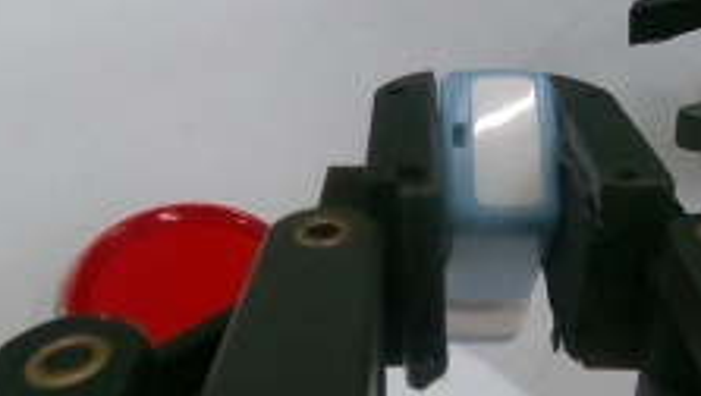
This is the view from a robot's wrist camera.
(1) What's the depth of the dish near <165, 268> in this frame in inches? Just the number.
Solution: 9.4
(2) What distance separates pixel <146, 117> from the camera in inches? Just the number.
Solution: 12.1
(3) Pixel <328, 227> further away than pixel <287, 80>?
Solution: no
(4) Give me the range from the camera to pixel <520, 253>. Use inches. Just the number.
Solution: 3.9
